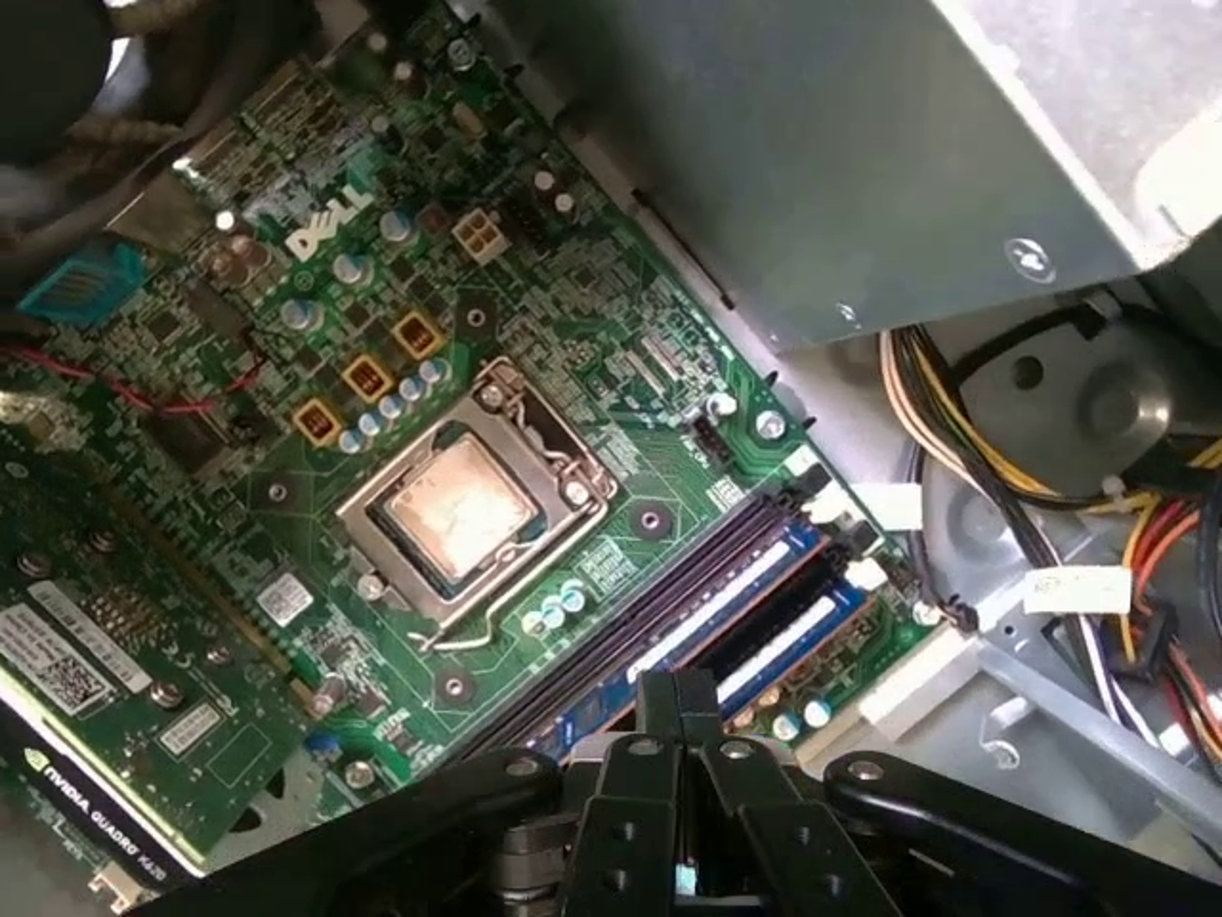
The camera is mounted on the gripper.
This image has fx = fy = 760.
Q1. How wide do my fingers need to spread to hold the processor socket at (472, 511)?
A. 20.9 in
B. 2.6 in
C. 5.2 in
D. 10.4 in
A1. B. 2.6 in

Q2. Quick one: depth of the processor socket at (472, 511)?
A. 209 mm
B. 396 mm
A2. A. 209 mm

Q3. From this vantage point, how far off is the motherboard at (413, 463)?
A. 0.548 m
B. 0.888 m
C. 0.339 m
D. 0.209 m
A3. D. 0.209 m

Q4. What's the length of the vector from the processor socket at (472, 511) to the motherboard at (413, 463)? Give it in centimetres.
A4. 2.1 cm

